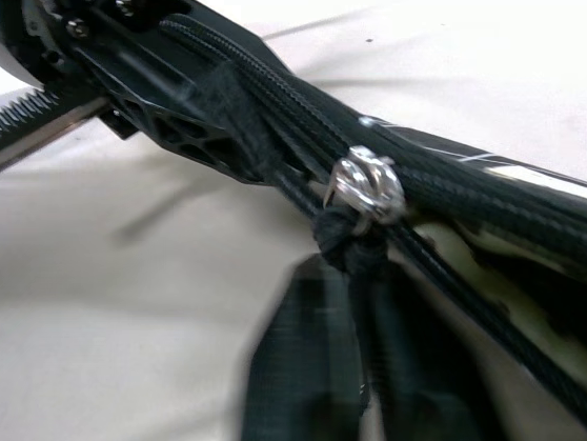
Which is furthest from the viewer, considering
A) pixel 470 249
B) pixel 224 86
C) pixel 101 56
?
pixel 101 56

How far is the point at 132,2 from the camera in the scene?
0.395ft

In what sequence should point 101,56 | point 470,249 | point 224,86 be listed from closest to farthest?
point 470,249 < point 224,86 < point 101,56

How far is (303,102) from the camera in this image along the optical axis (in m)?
0.081

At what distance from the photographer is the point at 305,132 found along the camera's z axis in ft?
0.263

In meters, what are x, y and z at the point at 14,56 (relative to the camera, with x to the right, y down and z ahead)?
(-0.080, -0.047, 0.120)

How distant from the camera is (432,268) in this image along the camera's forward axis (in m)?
0.069

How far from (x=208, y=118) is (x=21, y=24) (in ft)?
0.238

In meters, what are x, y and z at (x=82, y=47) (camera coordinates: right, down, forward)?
(-0.059, -0.049, 0.117)

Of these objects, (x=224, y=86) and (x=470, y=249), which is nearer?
(x=470, y=249)

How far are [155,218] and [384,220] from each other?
127mm

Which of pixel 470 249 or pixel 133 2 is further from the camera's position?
pixel 133 2

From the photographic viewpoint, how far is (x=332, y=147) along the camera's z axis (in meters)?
0.076

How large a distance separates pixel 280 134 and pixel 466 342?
5.2 centimetres

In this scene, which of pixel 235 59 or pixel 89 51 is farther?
pixel 89 51

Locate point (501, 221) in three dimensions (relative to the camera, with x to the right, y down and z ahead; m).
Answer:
(0.031, 0.000, 0.060)

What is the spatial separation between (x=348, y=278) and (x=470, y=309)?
21 millimetres

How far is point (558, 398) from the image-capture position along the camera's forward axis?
6.1 cm

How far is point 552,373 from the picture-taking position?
0.203 ft

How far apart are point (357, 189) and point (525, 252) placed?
0.089 feet

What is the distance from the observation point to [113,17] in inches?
4.67

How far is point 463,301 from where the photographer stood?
68 millimetres
